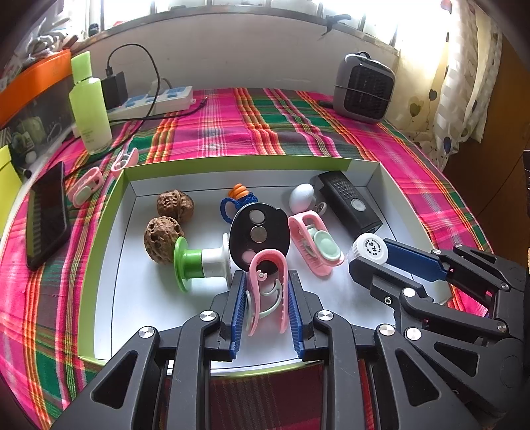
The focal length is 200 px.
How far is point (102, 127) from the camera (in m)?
0.192
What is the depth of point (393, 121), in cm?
52.1
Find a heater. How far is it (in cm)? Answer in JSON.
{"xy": [364, 88], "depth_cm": 27.6}
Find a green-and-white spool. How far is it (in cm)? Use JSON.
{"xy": [198, 261], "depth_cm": 10.6}
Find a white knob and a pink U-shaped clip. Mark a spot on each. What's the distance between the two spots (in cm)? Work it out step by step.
White knob: pixel (301, 195), depth ≈ 15.2 cm
Pink U-shaped clip: pixel (267, 264), depth ≈ 11.8 cm
Difference across the image ≈ 5.2 cm
Depth difference = 15.2 − 11.8 = 3.4 cm
Straight-line distance = √(difference across the image² + depth difference²) = √(5.2² + 3.4²) = 6.2 cm
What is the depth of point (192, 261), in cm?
10.6
